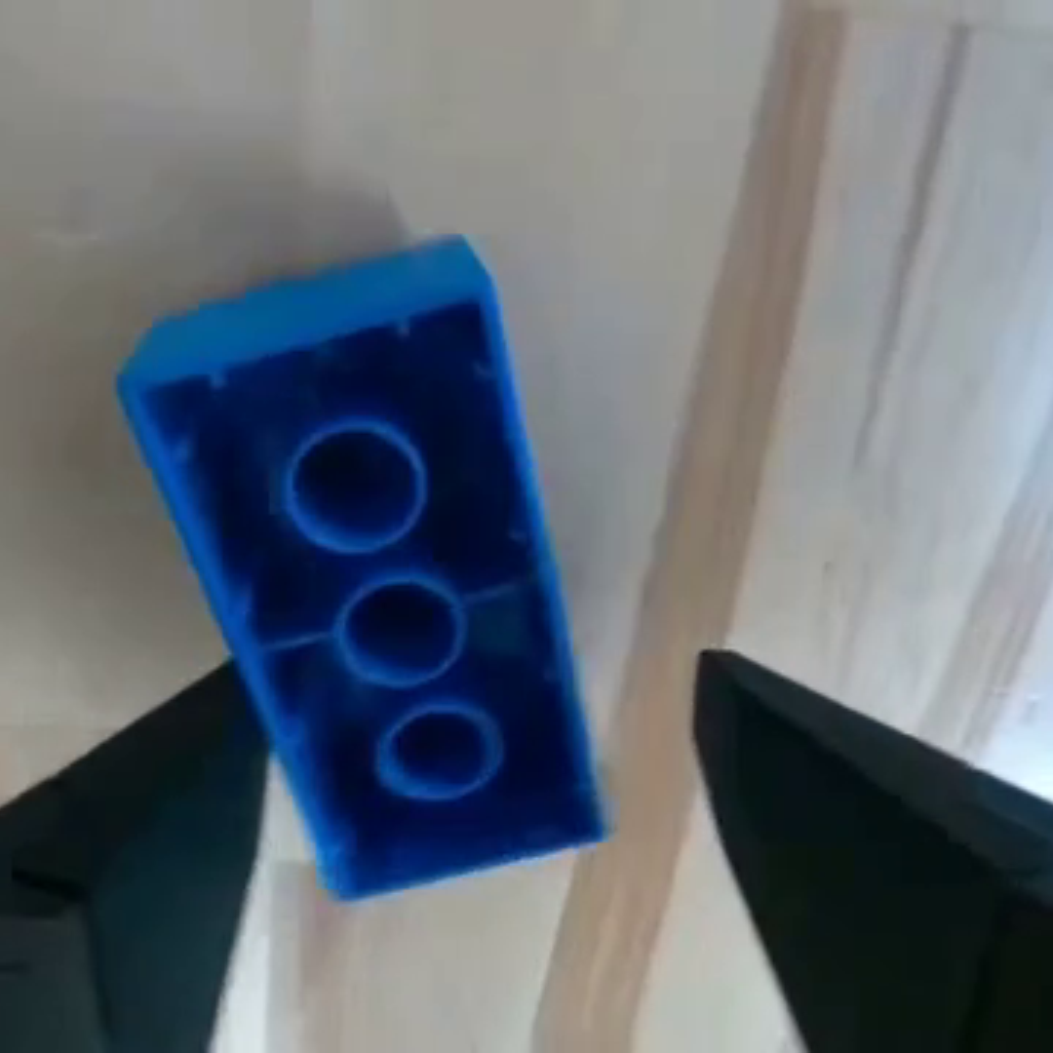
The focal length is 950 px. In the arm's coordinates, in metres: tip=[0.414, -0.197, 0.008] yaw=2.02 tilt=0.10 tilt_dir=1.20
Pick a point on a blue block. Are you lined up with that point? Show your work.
Blue block: at (402, 601)
Going straight down, the gripper lands at: (495, 690)
Gap right in the image ≈ -0.011 m
Gap up in the image ≈ 0.016 m
Image right, in the arm's axes = (cos(yaw), sin(yaw)) = (cos(2.02), sin(2.02)) = (-0.434, 0.901)
Image up, in the arm's axes = (-sin(yaw), cos(yaw)) = (-0.901, -0.434)
Move = gap right × image right + gap up × image up = -0.011 × (-0.434, 0.901) + 0.016 × (-0.901, -0.434) = (-0.010, -0.017) m
New position = tip + move = (0.414, -0.197) + (-0.010, -0.017) = (0.404, -0.214) m
Distance to move = √((-0.010)² + (-0.017)²) = 0.01972 m
Lined up (within 0.02 m)? 0.01972 < 0.02, so yes
